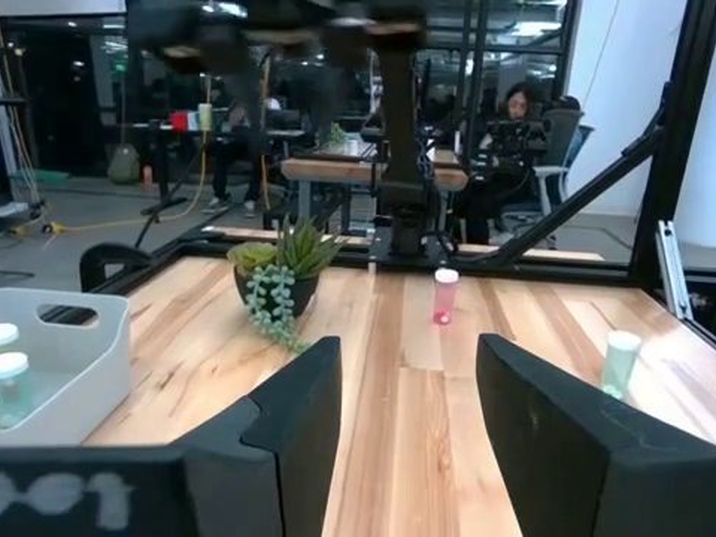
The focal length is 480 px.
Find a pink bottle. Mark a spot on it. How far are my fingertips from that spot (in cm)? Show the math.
Where the fingertips would meet: pixel (415, 358), depth: about 11.0 cm
Pink bottle: pixel (448, 276), depth: about 58.6 cm
Ahead = object depth - fingertip depth = 58.6 - 11.0 = 47.6 cm
Right of the fingertips: about 8.4 cm
Down from the fingertips: about -1.5 cm
Total distance = sqrt(ahead^2 + right^2 + down^2) = sqrt(47.6^2 + 8.4^2 + (-1.5)^2) = 48.4 cm
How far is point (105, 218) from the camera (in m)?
3.577
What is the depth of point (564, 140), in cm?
243.9
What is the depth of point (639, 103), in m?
3.612
